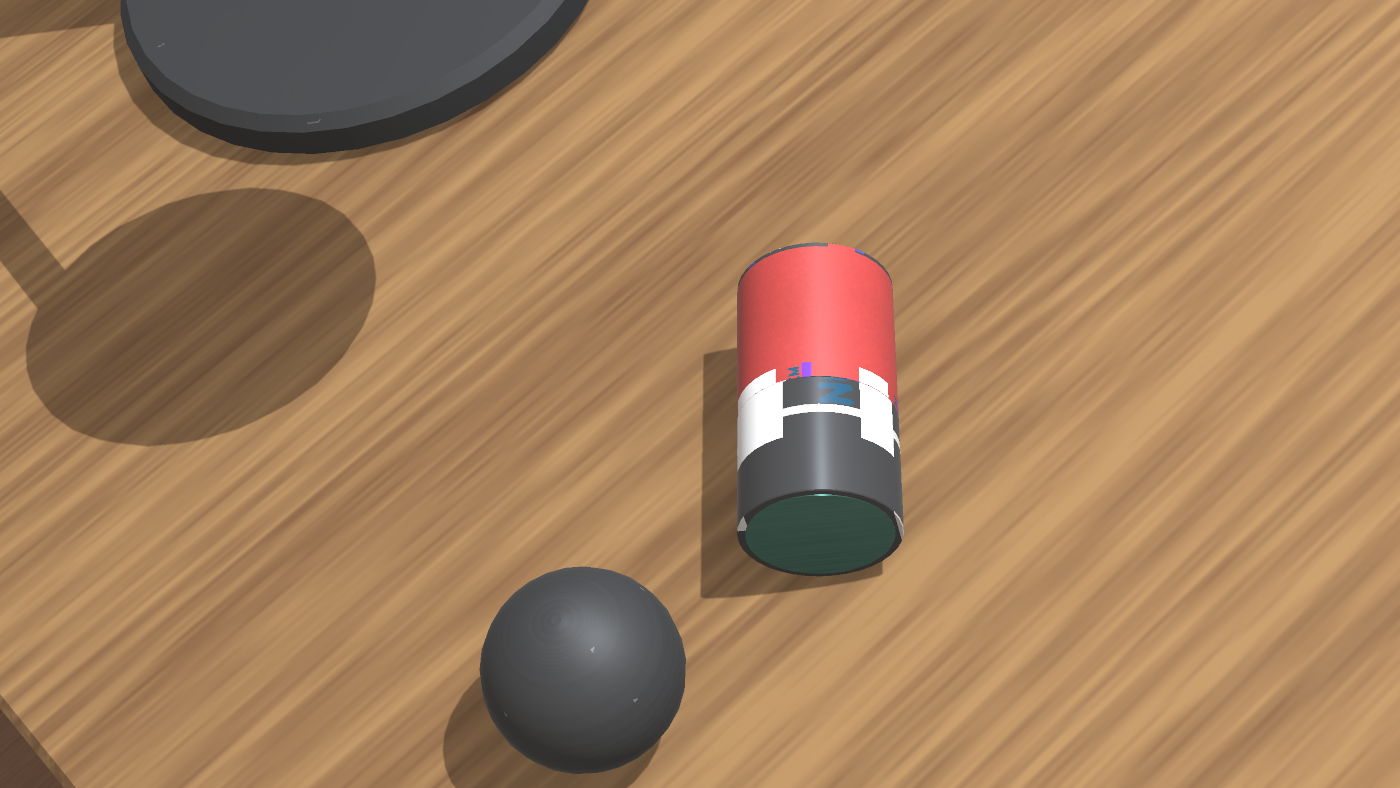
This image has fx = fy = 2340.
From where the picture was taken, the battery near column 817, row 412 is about 458mm away.
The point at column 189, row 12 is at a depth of 592mm.
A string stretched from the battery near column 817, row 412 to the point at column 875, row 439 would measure 13mm.
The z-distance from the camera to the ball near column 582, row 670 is 432mm.
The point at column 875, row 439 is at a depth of 459mm.
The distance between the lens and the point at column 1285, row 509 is 461mm.
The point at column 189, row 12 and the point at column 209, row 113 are 35mm apart.
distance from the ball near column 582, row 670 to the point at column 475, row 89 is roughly 184mm
